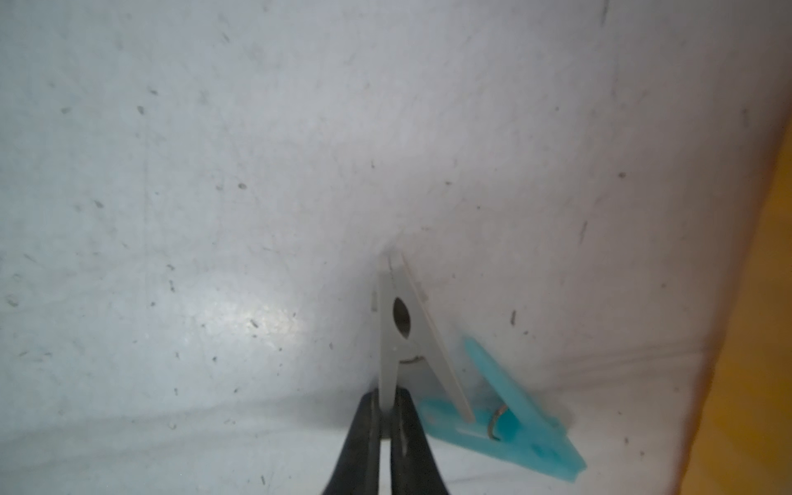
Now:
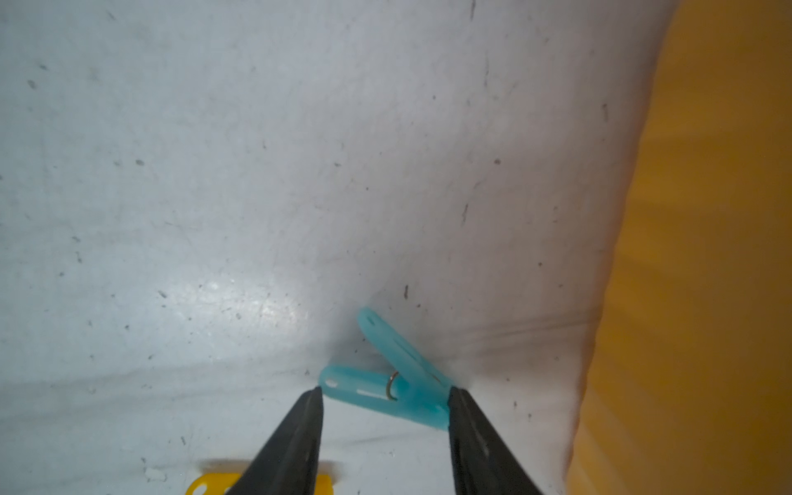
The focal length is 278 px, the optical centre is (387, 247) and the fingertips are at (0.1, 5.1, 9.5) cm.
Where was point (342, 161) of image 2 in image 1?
[454, 178]
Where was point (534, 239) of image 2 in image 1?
[658, 258]
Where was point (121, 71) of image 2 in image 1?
[231, 94]
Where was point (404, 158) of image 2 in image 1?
[520, 174]
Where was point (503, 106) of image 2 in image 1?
[632, 116]
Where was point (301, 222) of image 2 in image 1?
[406, 244]
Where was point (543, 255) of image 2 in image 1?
[666, 275]
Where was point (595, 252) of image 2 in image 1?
[723, 271]
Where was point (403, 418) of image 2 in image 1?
[508, 461]
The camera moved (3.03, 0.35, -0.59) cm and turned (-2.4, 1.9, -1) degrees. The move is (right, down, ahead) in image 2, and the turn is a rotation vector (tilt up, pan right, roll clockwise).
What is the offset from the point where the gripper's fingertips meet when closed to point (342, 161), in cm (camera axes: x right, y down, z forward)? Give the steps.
Same point in image 1: (454, 178)
Lens distortion: small
With the camera's turn undone = (454, 178) rotated by (2.4, -1.9, 1) degrees = (446, 167)
Disparity in x = 446 - 342 = 104 px
Pixels from centre = 446 - 387 = 59 px
Depth = (focal length * move right - pixels from centre * move ahead) / disparity = (278 * 3.03 - 59 * (-0.59)) / 104 = (842.34 - (-34.81)) / 104 = 877.15 / 104 = 8.4 cm
Right of the camera = (x - centre x) * depth / focal length = (342 - 387) * 8.4 / 278 = -1.4 cm
Down from the camera = (y - centre y) * depth / focal length = (161 - 247) * 8.4 / 278 = -2.6 cm
Offset = (right, down, depth) - fingertips = (-1.4, -2.6, 8.4) - (0.1, 5.1, 9.5) = (-1.5, -7.7, -1.1) cm
Would closing now pinch that exact spot? no
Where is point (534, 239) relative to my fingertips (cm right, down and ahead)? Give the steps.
Same point in image 1: (658, 258)
Lens distortion: small
With the camera's turn undone = (658, 258) rotated by (2.4, -1.9, 1) degrees = (640, 251)
Disparity in x = 640 - 534 = 106 px
Pixels from centre = 640 - 387 = 253 px
Depth = (focal length * move right - pixels from centre * move ahead) / disparity = (278 * 3.03 - 253 * (-0.59)) / 106 = (842.34 - (-149.27)) / 106 = 991.61 / 106 = 9.4 cm
Right of the camera = (x - centre x) * depth / focal length = (534 - 387) * 9.4 / 278 = 5.0 cm
Down from the camera = (y - centre y) * depth / focal length = (239 - 247) * 9.4 / 278 = -0.3 cm
Offset = (right, down, depth) - fingertips = (5.0, -0.3, 9.4) - (0.1, 5.1, 9.5) = (4.9, -5.4, -0.1) cm
Would closing now pinch that exact spot? no
